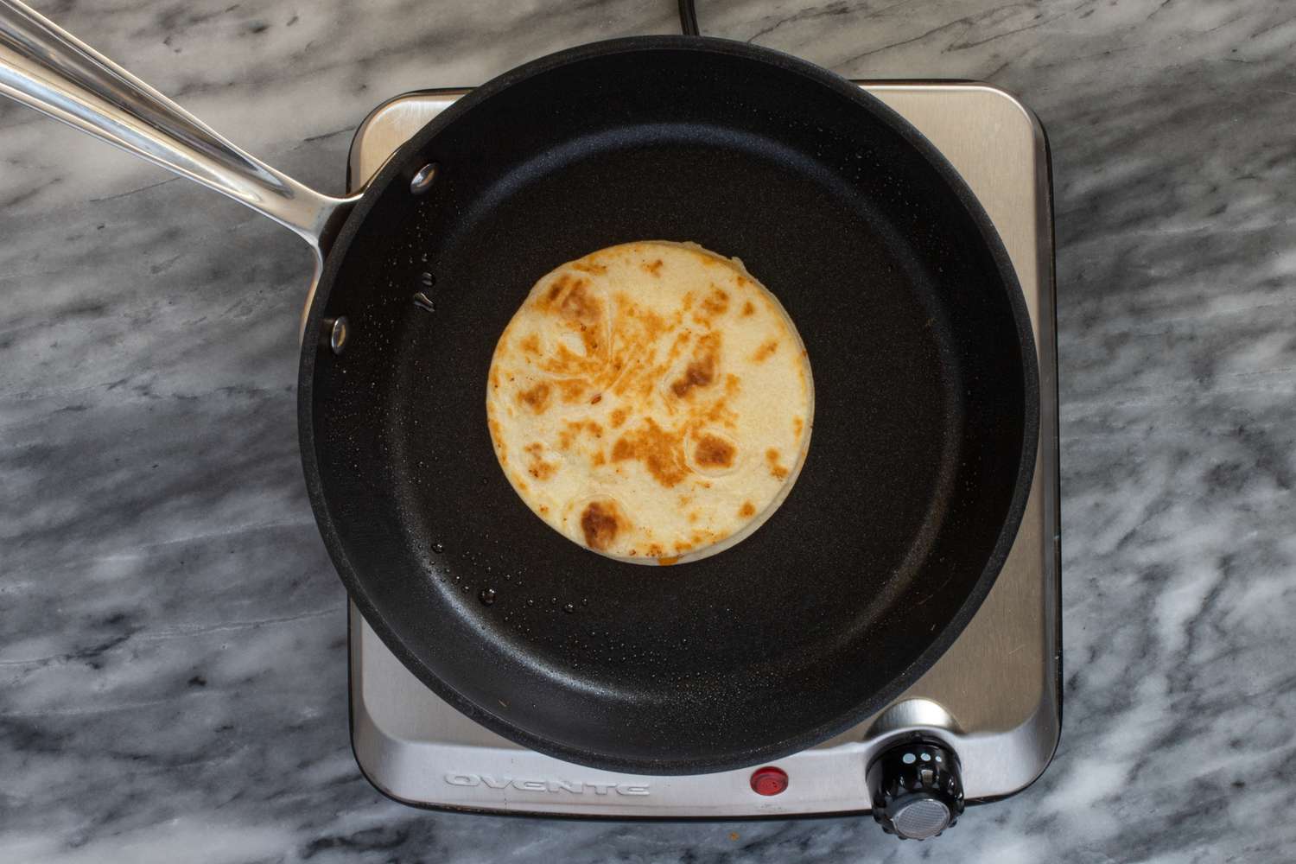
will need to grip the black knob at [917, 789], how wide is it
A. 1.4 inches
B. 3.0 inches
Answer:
A. 1.4 inches
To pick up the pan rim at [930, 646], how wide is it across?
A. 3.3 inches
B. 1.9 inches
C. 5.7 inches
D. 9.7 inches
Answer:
D. 9.7 inches
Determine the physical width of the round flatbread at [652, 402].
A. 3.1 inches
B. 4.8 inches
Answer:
B. 4.8 inches
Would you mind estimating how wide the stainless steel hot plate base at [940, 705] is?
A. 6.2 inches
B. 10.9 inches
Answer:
B. 10.9 inches
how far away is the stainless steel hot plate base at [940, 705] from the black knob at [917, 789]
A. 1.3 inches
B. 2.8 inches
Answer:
A. 1.3 inches
